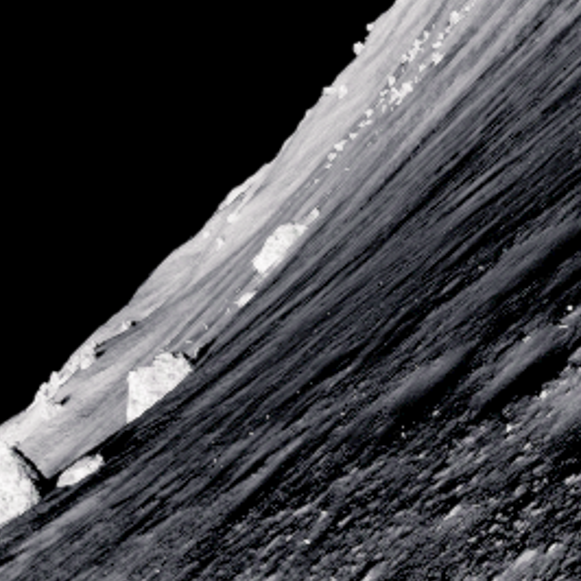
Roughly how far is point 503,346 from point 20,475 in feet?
65.3

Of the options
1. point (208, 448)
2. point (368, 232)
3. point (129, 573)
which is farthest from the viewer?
point (368, 232)

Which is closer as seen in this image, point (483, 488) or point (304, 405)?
point (483, 488)

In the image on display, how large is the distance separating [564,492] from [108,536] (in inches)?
365

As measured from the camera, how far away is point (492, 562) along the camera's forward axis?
2.60m

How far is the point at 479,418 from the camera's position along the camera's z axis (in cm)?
391

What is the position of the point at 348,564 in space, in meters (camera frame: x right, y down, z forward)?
(0.32, 1.48, 3.56)

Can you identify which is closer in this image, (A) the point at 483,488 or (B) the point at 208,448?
(A) the point at 483,488

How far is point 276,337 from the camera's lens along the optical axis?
19360 millimetres

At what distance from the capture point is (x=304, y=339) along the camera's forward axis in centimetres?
1371

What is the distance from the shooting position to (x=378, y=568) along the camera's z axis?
3262 millimetres

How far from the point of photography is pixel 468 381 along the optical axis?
4.58 meters

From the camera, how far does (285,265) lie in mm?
62111

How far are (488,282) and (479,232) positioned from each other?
288 cm

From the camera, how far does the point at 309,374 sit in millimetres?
9652

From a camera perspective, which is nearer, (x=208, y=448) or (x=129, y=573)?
(x=129, y=573)

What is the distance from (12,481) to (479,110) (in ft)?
88.0

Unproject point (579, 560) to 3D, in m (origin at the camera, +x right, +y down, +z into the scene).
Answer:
(1.00, 0.94, 2.23)

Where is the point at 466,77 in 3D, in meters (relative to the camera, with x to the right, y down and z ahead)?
(14.79, -17.03, 59.87)

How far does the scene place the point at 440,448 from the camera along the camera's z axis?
396cm

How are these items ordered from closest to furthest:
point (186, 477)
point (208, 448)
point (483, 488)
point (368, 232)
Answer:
1. point (483, 488)
2. point (186, 477)
3. point (208, 448)
4. point (368, 232)

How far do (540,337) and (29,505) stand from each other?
20316mm

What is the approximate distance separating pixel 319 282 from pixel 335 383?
16.6 metres
